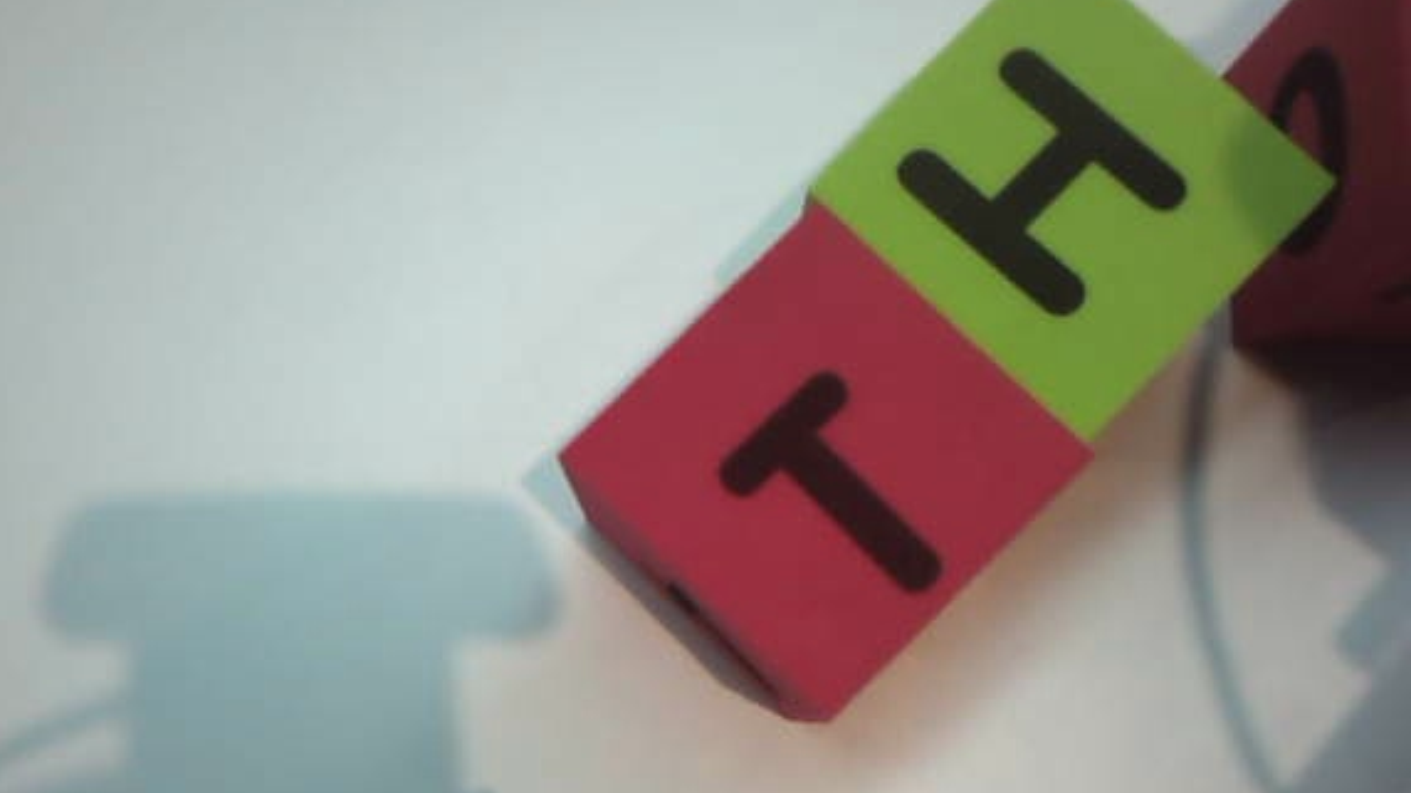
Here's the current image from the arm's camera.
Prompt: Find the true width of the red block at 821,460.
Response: Looks like 49 mm.

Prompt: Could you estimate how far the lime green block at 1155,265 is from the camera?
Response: I'd say 146 mm.

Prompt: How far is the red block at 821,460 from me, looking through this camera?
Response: The camera is 144 mm from the red block at 821,460.

